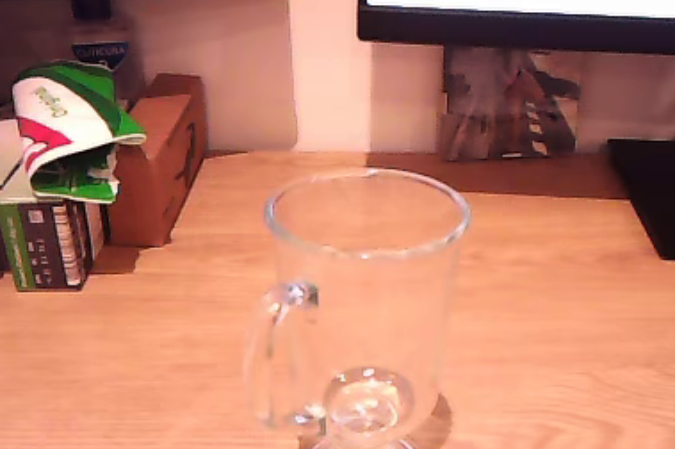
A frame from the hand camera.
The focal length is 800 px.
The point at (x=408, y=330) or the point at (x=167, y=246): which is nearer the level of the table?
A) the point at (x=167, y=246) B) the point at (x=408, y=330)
A) the point at (x=167, y=246)
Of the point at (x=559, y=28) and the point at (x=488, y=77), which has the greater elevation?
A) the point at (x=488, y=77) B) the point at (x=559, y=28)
B) the point at (x=559, y=28)
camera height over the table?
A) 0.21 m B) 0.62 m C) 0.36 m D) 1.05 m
A) 0.21 m
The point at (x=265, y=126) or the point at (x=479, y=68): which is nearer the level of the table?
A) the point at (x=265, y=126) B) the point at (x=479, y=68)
A) the point at (x=265, y=126)
